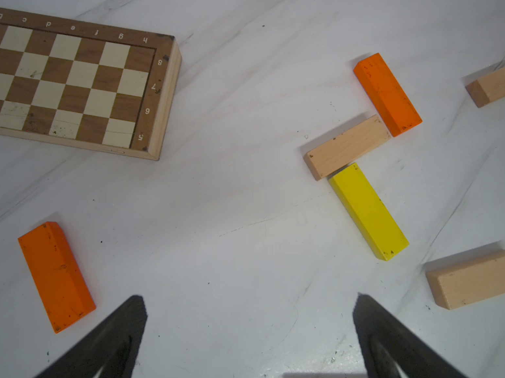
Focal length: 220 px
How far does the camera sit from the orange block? approx. 0.195 meters
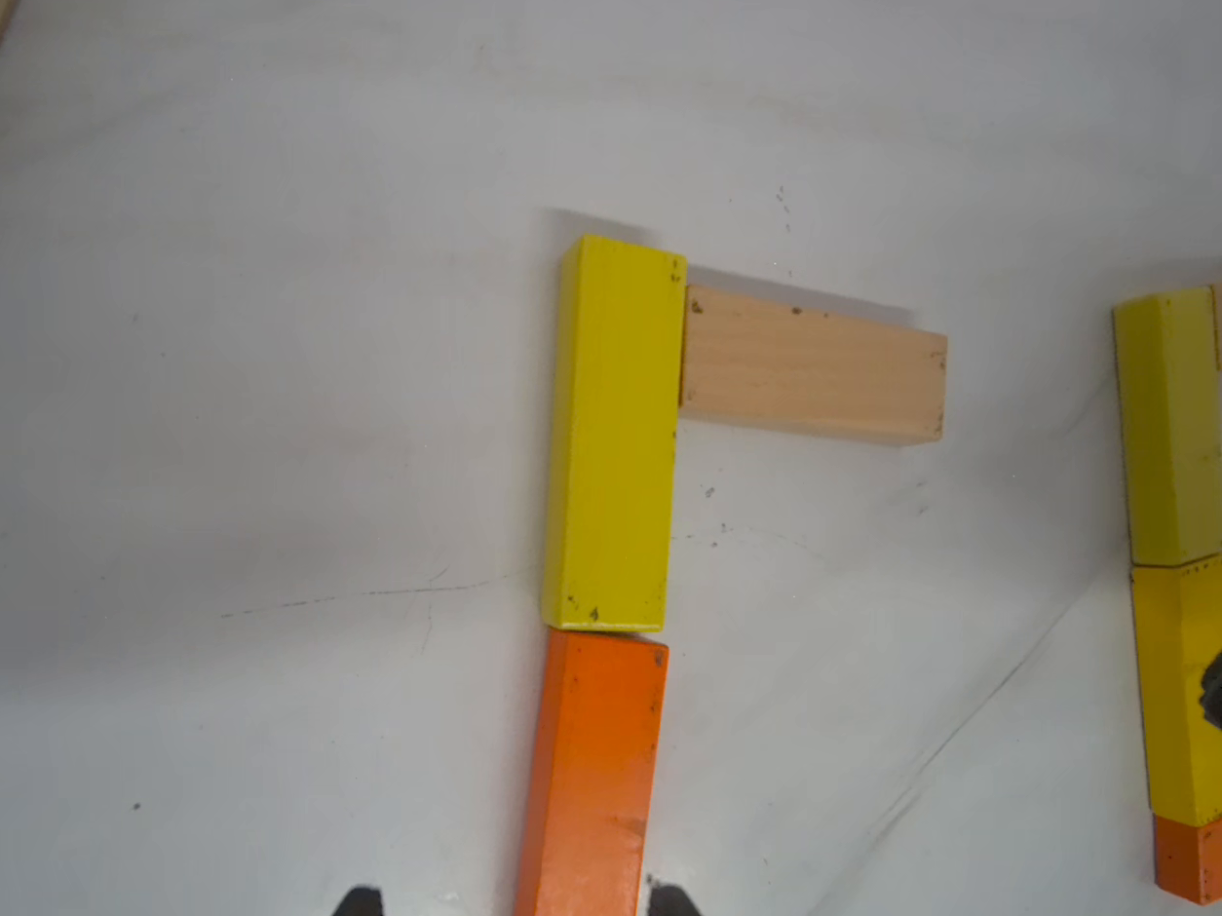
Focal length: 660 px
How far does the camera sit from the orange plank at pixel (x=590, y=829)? approx. 0.161 meters
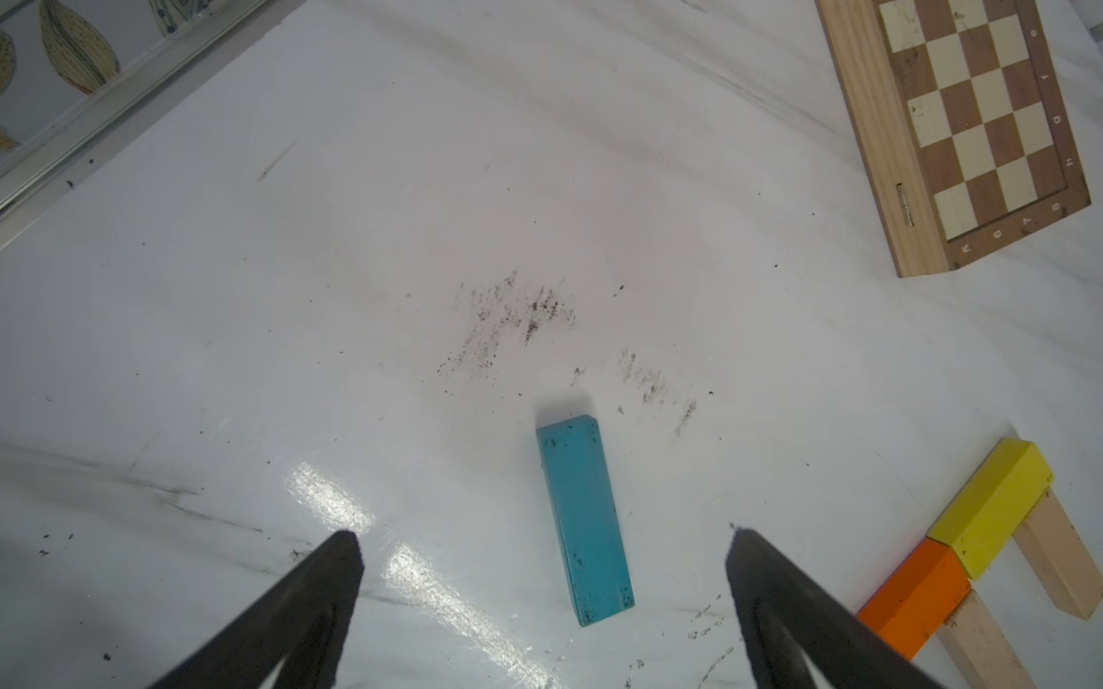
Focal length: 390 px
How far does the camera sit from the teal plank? approx. 0.186 meters
